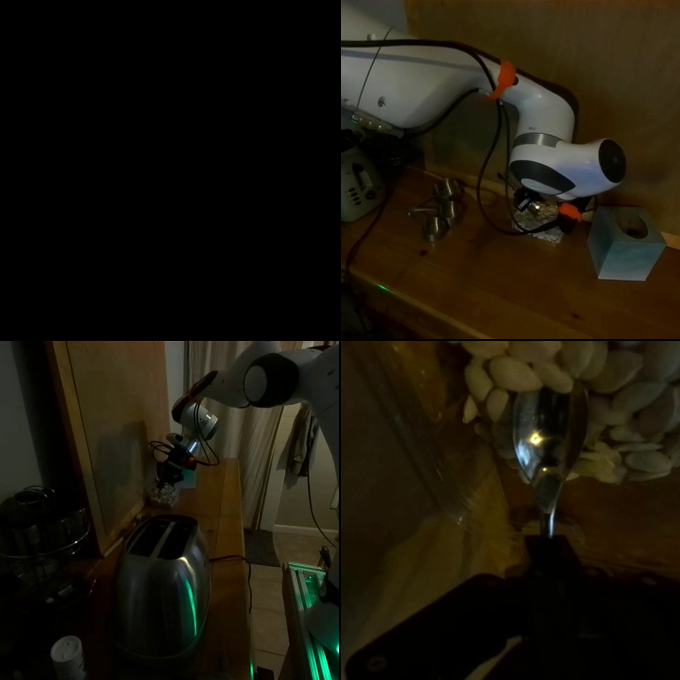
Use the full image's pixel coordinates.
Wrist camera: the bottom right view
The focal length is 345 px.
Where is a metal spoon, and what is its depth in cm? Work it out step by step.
Position in the image: (546, 450)
Endpoints: (550, 389), (550, 534)
Apparent span = 534 - 389 = 145 px
Actual span ≈ 6.5 cm
Depth = focal length * actual span / apparent span = 345 * 6.5 / 145 = 15.5 cm
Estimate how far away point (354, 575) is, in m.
0.147
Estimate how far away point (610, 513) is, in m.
0.246
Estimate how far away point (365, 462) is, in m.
0.140
